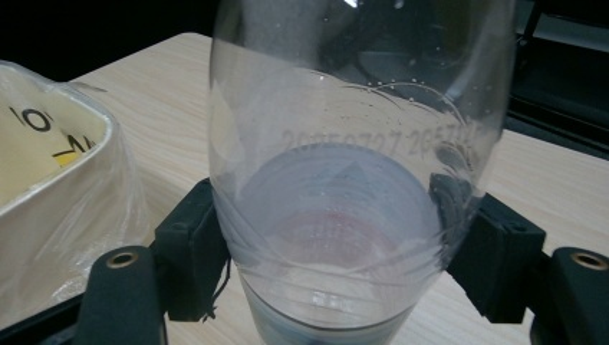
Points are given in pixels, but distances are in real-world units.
- Say how far the point at 81,150 is from the point at 138,194. A rough figure will do.
- 7 cm
- Depth-wise, which is further back, the point at 138,194 or the point at 596,171?
- the point at 596,171
- Depth order question: does the point at 454,291 come after the point at 33,201 going away from the camera?
- yes
- the depth at the point at 81,150? A rough figure will do.
- 21 cm
- How much distance separates the camera from the point at 464,308? A rough figure will do.
- 24 cm
- What depth does the camera see the point at 20,130 at? A rough figure will do.
- 23 cm
